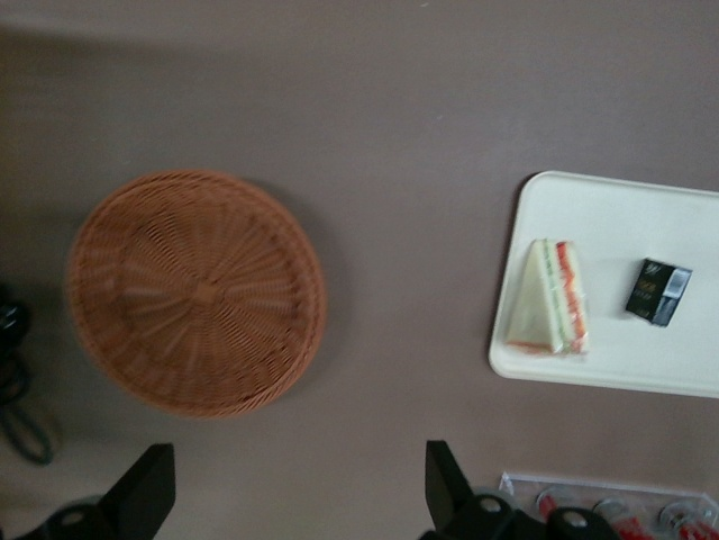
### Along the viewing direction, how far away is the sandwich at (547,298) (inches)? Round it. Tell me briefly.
I'd estimate 21 inches.

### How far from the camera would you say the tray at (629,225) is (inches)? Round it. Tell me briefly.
21 inches, roughly.

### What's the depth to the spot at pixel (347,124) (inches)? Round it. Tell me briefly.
I'd say 20 inches.

